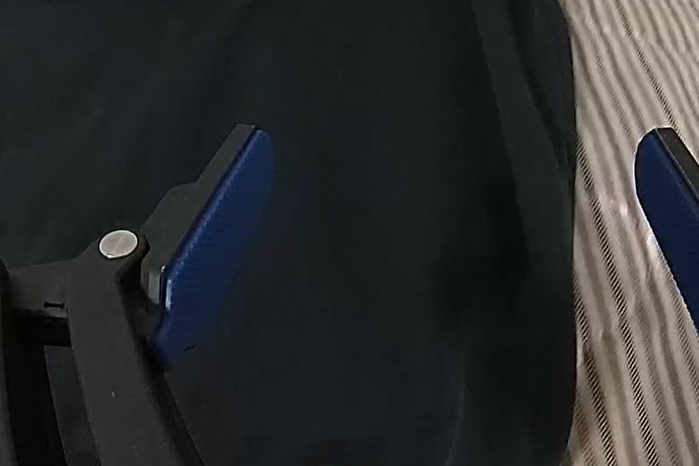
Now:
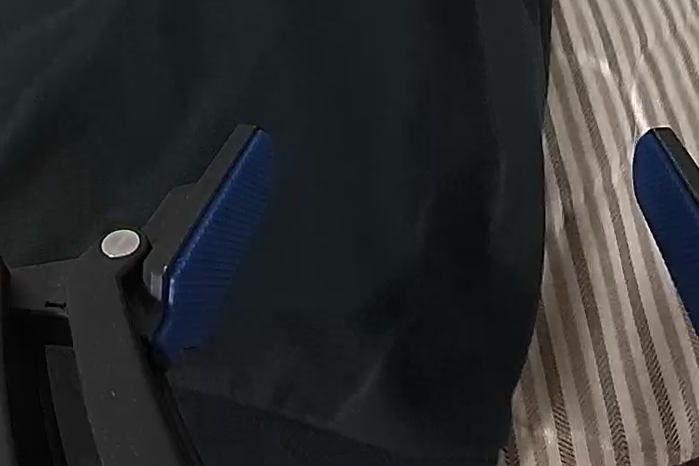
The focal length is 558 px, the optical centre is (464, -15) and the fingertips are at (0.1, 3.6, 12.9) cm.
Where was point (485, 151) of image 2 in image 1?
[518, 300]
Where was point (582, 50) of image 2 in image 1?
[603, 192]
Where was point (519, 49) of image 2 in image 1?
[547, 194]
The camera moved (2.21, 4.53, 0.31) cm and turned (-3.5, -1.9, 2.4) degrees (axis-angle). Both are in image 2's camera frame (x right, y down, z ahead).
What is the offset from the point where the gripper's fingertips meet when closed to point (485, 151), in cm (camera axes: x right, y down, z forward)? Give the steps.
In image 1: (518, 300)
Lens distortion: too large to triangulate
Depth: about 18.0 cm
Right of the camera = (x - centre x) * depth / focal length = (485 - 464) * 18.0 / 558 = 0.7 cm
Down from the camera = (y - centre y) * depth / focal length = (151 - (-15)) * 18.0 / 558 = 5.4 cm
From the fingertips = (right, down, depth) - fingertips = (0.7, 5.4, 18.0) - (0.1, 3.6, 12.9) = (0.6, 1.8, 5.1) cm
Is that point where the fingertips would close? no
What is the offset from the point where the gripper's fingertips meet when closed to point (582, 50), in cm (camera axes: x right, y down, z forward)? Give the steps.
In image 1: (603, 192)
Lens distortion: too large to triangulate
Depth: about 22.0 cm
Right of the camera: about 4.8 cm
Down from the camera: about 2.6 cm
From the fingertips = (right, down, depth) - fingertips = (4.8, 2.6, 22.0) - (0.1, 3.6, 12.9) = (4.7, -1.0, 9.1) cm
Is that point where the fingertips would close? no
